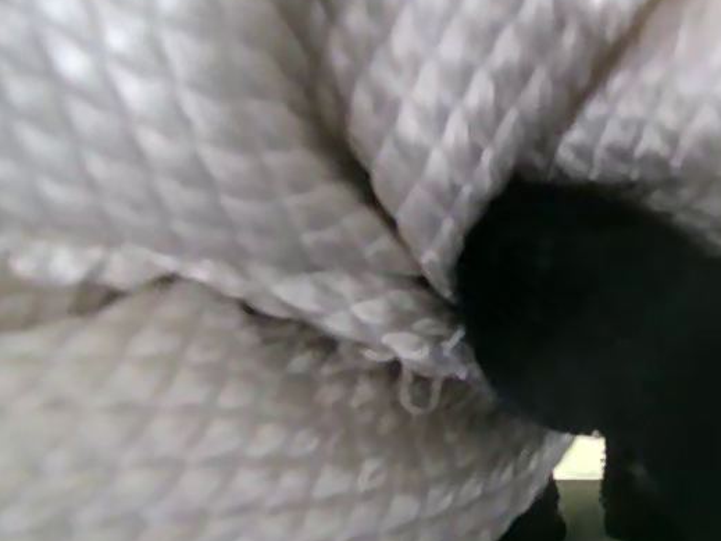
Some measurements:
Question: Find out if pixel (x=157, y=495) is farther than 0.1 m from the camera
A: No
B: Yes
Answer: A

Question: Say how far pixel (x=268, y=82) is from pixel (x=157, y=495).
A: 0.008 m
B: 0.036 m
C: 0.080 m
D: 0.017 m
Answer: B

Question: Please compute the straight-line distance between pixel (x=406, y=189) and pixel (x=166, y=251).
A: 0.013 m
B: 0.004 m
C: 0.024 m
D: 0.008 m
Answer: C

